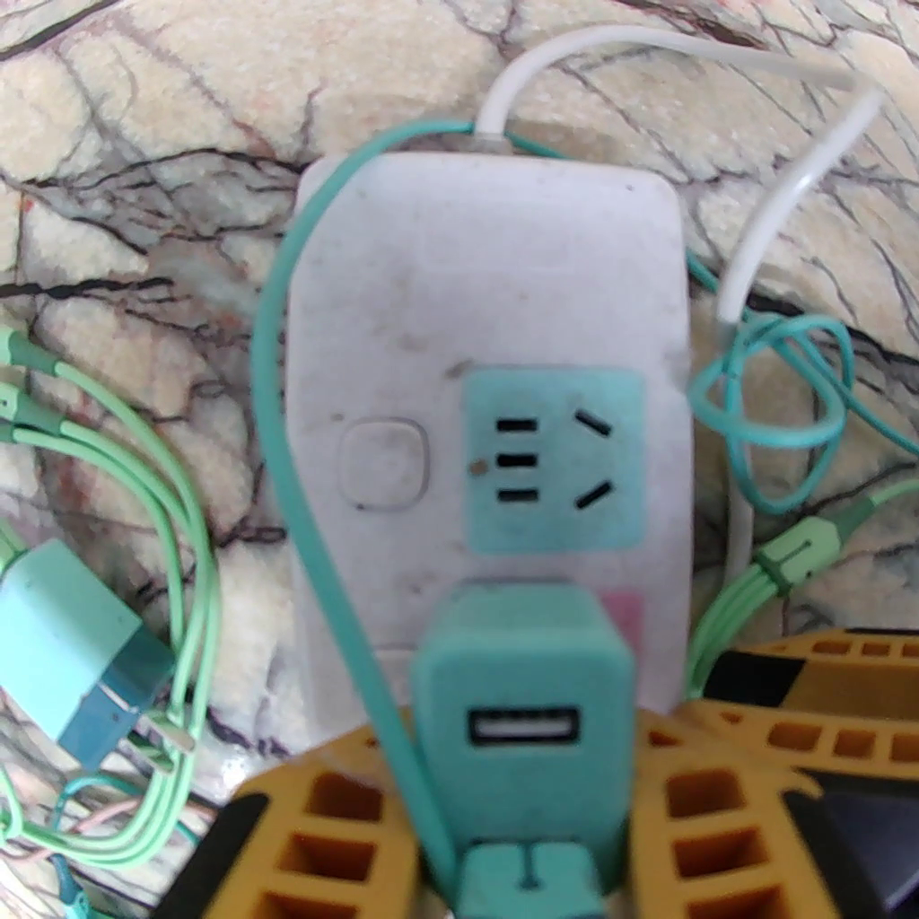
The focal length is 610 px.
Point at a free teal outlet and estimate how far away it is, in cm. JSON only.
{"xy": [556, 438], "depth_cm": 10.8}
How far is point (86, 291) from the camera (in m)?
0.12
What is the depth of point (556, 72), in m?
0.14
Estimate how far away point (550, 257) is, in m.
0.11
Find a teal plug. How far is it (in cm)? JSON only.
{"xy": [520, 671], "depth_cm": 6.1}
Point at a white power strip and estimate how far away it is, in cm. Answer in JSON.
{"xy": [488, 317], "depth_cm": 10.7}
